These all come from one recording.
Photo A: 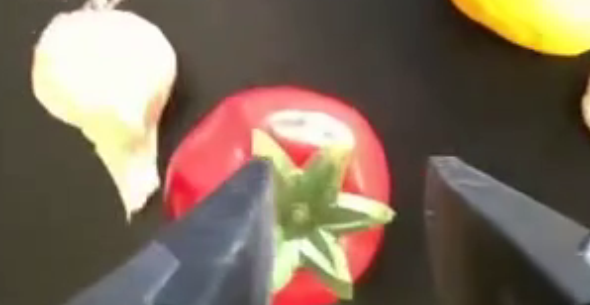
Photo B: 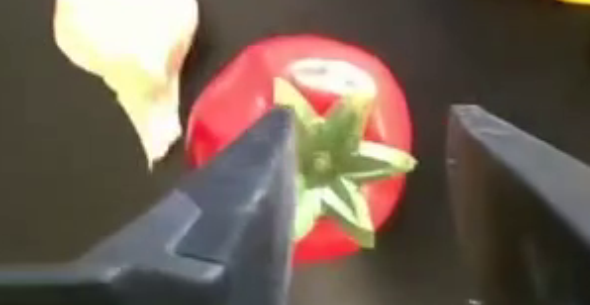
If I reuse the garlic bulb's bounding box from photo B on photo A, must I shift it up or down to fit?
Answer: Down.
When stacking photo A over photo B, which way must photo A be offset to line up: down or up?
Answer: Up.
